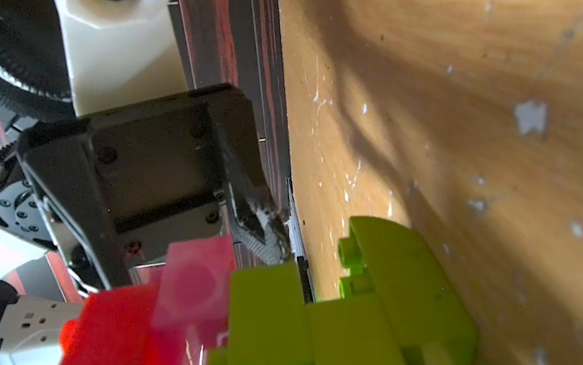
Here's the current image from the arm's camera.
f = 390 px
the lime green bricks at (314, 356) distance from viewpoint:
3.2 inches
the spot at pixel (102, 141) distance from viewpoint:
6.5 inches
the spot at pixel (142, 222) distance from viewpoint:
7.2 inches
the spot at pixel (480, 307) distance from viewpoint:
3.3 inches
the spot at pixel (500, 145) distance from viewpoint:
2.8 inches
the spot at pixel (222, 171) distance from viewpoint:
7.1 inches
